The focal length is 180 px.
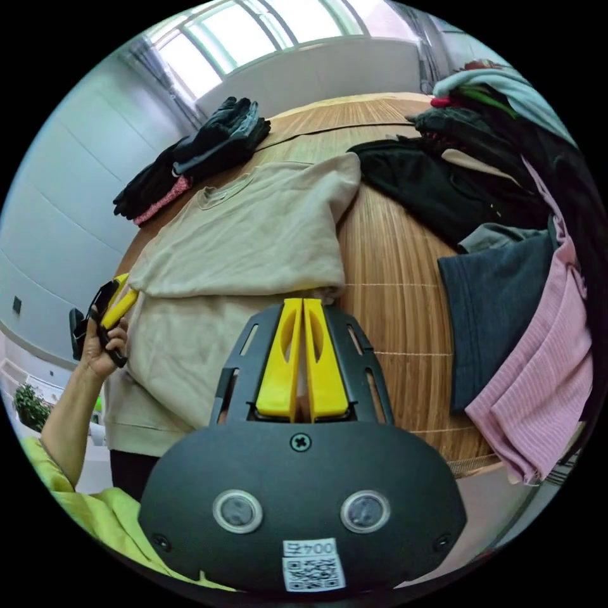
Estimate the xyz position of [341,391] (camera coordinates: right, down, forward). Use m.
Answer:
(0.015, 0.032, 0.065)

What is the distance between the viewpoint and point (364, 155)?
0.19m

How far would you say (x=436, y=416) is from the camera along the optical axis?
9.4 cm

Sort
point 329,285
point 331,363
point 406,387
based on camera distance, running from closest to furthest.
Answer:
point 331,363, point 406,387, point 329,285

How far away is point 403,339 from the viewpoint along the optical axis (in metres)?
0.12

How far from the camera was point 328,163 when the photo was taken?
0.20 meters

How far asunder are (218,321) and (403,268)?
0.19 meters

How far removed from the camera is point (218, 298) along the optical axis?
19.3 cm

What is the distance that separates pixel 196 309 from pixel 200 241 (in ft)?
0.44

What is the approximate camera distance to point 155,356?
211 millimetres

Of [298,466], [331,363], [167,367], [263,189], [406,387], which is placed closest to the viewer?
[298,466]

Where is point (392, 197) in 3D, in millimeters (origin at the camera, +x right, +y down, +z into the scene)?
(109, -138, 178)

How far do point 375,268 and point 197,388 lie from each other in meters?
0.22

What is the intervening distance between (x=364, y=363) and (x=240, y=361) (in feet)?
0.18

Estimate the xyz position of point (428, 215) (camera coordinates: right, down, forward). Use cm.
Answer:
(13.1, -10.0, 14.5)

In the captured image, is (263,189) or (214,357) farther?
(263,189)

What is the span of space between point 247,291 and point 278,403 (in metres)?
0.13

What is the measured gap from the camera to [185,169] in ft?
1.26

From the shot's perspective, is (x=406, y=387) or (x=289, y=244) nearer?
(x=406, y=387)

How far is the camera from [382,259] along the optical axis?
0.15m

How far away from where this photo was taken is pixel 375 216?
0.18m

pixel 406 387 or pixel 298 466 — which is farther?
pixel 406 387

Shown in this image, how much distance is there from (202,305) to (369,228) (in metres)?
0.22
